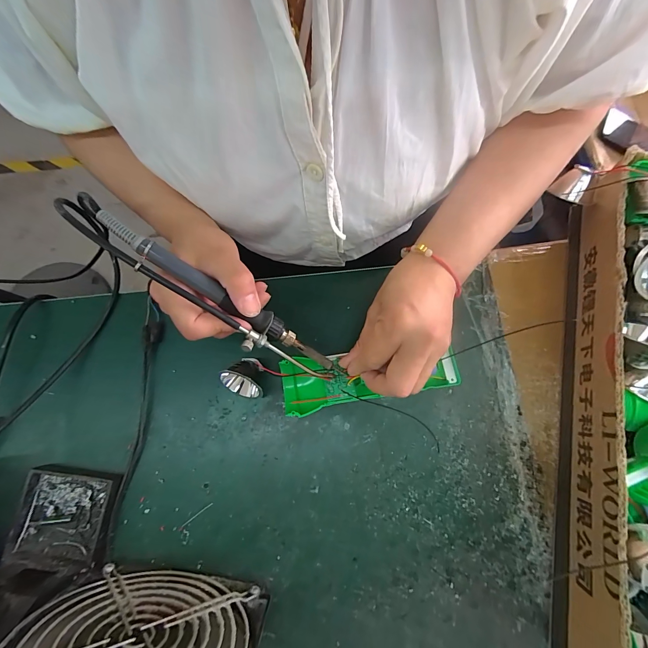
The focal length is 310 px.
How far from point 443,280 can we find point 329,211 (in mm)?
104

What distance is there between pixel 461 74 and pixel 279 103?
0.104 metres

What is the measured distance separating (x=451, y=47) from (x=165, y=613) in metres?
0.380

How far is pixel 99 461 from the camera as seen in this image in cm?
27.8

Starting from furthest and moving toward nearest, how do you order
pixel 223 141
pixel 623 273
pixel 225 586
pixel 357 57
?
pixel 225 586 → pixel 623 273 → pixel 223 141 → pixel 357 57

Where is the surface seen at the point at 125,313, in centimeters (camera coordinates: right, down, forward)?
(-19.9, -1.1, 31.4)

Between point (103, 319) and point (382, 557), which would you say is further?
point (103, 319)

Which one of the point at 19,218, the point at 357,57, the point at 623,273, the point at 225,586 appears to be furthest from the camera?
the point at 19,218

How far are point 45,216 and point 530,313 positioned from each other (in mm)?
1414

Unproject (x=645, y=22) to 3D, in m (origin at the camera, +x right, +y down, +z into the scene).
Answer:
(0.181, -0.170, 0.174)

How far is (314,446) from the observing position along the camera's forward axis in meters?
0.289

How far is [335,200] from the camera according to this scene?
23.1 centimetres

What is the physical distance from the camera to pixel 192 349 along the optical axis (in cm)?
31.2

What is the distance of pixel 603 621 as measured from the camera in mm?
195

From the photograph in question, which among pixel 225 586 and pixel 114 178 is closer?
pixel 225 586

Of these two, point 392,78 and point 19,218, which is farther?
point 19,218

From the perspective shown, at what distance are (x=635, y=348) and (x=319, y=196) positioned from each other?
0.258 metres

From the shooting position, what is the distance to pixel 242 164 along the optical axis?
0.218 meters

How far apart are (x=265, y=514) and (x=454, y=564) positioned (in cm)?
16.6

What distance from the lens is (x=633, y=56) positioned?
183 millimetres

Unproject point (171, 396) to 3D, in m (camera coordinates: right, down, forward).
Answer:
(-0.145, 0.069, 0.298)

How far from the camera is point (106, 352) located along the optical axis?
305 mm

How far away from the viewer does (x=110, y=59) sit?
7.08 inches
